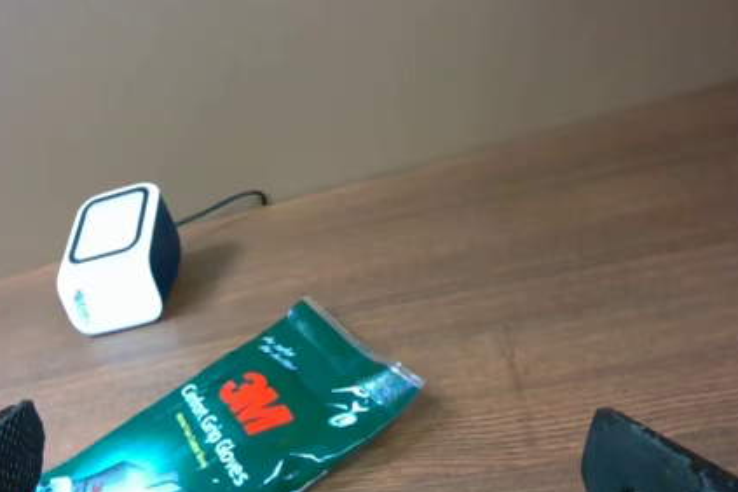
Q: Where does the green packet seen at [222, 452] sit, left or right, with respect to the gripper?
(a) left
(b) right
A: a
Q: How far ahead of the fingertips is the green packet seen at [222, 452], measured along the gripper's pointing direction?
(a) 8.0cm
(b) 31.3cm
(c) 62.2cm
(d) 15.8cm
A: d
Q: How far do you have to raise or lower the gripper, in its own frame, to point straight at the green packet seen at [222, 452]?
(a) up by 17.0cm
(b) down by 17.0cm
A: b
